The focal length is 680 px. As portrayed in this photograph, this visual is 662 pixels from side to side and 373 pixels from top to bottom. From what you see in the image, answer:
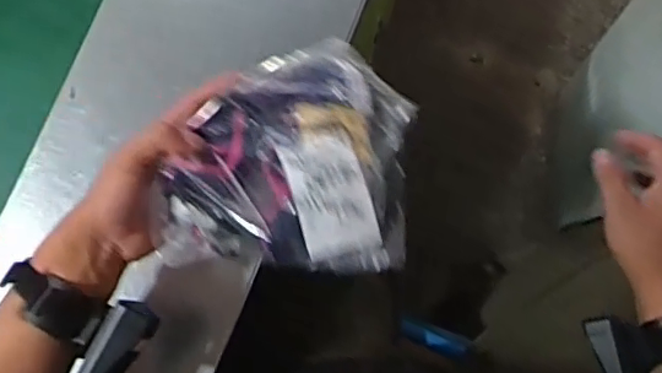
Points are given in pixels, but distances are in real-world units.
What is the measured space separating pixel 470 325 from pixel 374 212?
0.755 meters

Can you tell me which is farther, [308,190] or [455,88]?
[455,88]

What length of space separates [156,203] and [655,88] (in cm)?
62.0

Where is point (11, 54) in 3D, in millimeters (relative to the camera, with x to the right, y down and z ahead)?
(-328, -135, 701)

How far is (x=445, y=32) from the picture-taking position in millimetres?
1539

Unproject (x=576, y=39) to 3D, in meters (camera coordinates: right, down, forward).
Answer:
(0.577, -0.344, 1.602)

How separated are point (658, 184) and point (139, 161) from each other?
0.453 meters

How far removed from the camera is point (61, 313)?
495 millimetres

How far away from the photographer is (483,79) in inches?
59.72

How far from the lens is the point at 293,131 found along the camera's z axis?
0.463 metres

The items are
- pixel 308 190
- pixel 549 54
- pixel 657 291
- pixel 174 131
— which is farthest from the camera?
pixel 549 54

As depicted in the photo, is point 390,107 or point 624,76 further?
point 624,76

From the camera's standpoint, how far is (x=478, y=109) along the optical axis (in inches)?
59.78

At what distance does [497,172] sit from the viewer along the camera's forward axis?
146.5 centimetres

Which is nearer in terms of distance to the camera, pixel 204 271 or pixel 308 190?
pixel 308 190

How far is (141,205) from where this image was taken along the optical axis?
1.640ft

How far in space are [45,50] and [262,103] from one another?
331 mm

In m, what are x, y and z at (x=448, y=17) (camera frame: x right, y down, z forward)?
(0.262, -0.377, 1.528)

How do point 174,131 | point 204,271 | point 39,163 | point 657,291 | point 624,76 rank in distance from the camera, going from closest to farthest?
point 174,131 → point 657,291 → point 39,163 → point 204,271 → point 624,76

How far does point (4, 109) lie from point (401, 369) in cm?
47.3

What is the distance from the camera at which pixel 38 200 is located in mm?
652

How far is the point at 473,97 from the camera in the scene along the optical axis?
1.529m

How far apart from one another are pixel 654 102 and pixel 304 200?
563 millimetres
